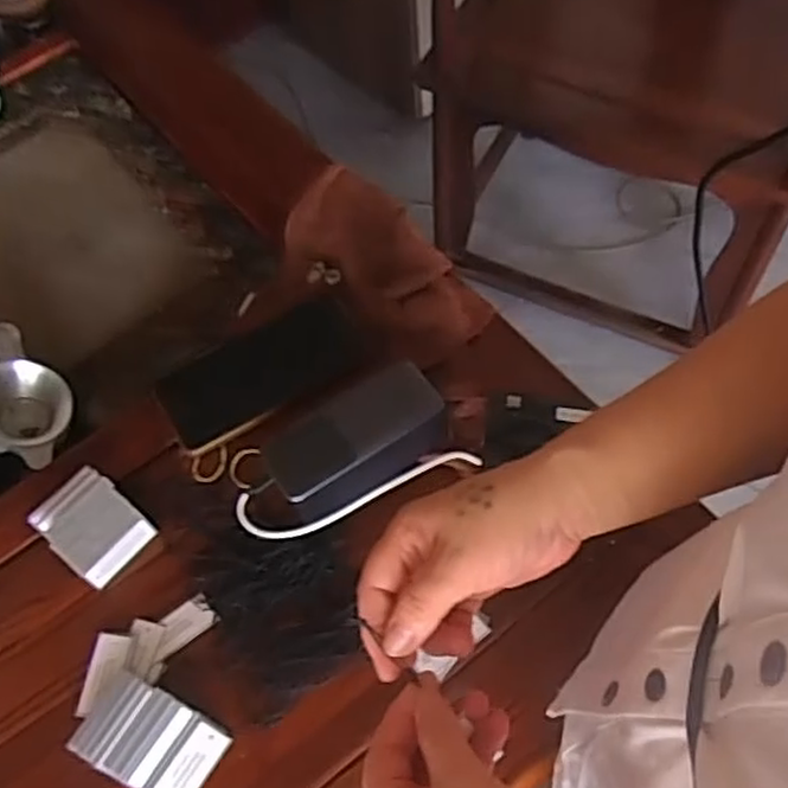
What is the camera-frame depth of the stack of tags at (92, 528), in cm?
61.1
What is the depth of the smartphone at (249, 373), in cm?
65.8
